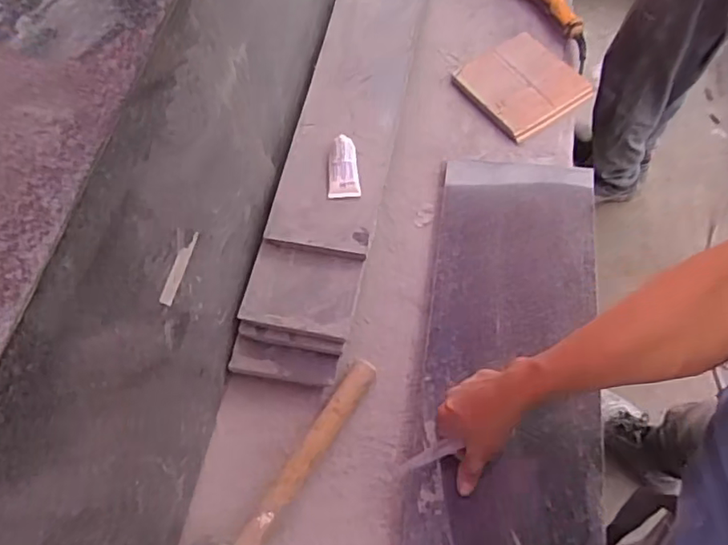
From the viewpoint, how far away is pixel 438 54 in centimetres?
107.8

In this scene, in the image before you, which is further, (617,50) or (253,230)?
(617,50)

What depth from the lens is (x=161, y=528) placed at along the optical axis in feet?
2.111

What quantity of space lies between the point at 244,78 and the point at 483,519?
60.6cm

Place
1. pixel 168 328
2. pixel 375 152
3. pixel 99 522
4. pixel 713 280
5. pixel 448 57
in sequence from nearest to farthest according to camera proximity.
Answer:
pixel 713 280 < pixel 99 522 < pixel 168 328 < pixel 375 152 < pixel 448 57

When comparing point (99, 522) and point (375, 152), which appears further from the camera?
point (375, 152)

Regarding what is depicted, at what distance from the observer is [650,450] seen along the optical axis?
48.74 inches

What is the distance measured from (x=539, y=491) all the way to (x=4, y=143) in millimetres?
654

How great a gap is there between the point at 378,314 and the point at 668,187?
1.381 meters

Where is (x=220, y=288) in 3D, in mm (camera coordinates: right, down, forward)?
(-180, 20, 731)

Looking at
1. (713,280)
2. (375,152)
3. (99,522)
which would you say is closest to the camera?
(713,280)

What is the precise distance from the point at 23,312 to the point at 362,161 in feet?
1.877

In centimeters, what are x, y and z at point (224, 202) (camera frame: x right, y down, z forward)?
(-17.3, -8.7, 72.1)

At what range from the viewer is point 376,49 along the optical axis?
3.326 feet

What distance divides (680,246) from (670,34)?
0.661 meters

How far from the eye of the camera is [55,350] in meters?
0.430

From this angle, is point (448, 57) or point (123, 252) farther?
point (448, 57)

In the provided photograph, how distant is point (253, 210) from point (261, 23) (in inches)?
9.75

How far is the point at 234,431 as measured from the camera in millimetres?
795

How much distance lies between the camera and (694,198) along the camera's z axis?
1.710 meters

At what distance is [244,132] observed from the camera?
2.438 ft

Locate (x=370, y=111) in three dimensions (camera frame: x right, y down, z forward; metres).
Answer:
(0.010, -0.256, 0.928)

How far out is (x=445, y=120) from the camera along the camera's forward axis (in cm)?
100.3
